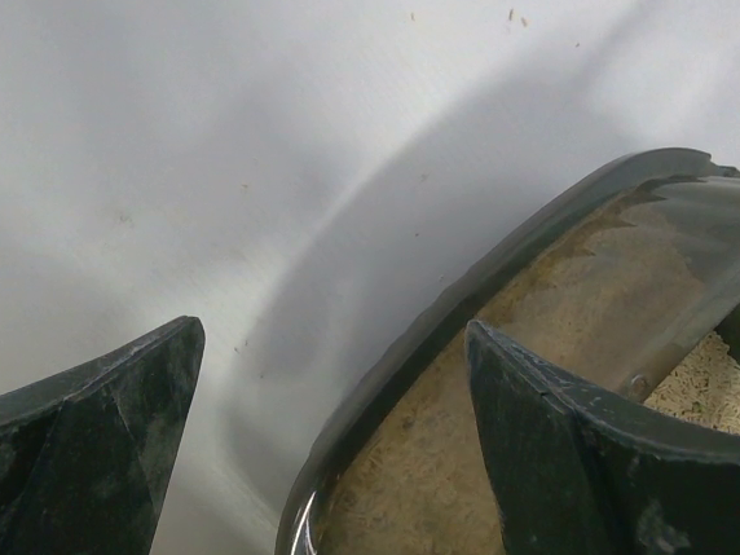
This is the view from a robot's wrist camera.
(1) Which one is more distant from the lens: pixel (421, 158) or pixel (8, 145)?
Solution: pixel (421, 158)
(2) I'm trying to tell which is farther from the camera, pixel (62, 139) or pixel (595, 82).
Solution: pixel (595, 82)
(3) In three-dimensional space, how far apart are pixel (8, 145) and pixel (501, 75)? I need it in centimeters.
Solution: 21.9
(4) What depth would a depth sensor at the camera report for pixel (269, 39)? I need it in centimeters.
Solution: 21.4
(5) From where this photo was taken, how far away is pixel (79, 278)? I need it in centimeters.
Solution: 19.5
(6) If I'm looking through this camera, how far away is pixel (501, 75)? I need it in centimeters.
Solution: 25.2
